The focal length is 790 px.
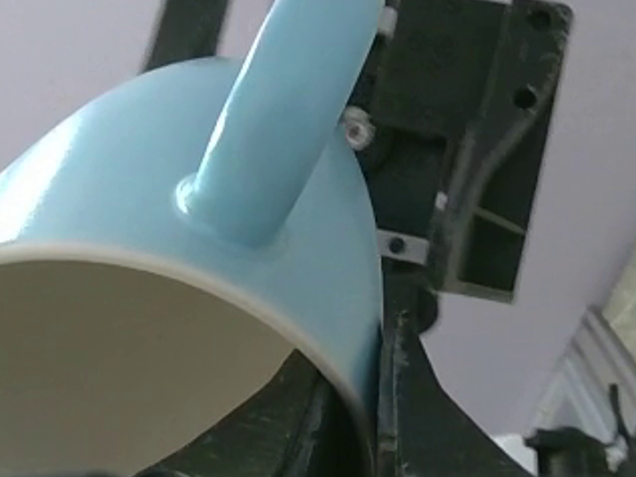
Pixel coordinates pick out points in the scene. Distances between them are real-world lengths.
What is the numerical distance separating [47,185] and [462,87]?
17.8 centimetres

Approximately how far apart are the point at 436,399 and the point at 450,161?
185 millimetres

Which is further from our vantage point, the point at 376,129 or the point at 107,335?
the point at 376,129

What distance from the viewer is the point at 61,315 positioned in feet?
0.515

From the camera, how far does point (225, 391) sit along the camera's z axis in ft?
0.560

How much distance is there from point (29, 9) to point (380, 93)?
0.581 metres

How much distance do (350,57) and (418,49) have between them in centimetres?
16.4

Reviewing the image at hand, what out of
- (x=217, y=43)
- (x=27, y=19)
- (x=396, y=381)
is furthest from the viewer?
(x=27, y=19)

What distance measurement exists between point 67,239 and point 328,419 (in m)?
0.042

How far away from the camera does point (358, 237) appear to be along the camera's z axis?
14.1 centimetres

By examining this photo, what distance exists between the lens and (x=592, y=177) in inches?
31.99

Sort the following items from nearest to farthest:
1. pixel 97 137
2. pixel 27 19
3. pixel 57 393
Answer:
1. pixel 97 137
2. pixel 57 393
3. pixel 27 19

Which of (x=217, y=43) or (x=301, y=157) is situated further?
(x=217, y=43)

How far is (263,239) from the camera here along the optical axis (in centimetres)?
11.6

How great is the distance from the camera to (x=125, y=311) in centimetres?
16.4

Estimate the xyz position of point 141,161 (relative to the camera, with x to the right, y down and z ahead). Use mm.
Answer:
(-27, -12, 125)

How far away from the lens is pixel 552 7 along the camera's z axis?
252mm

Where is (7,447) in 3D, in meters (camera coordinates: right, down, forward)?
(-0.057, 0.039, 0.152)

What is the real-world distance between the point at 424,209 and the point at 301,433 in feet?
0.656

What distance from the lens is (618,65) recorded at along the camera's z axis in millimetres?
764

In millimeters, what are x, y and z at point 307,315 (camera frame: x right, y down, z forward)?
(-1, 11, 113)

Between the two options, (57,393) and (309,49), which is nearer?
(309,49)

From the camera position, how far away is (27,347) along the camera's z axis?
15.4cm
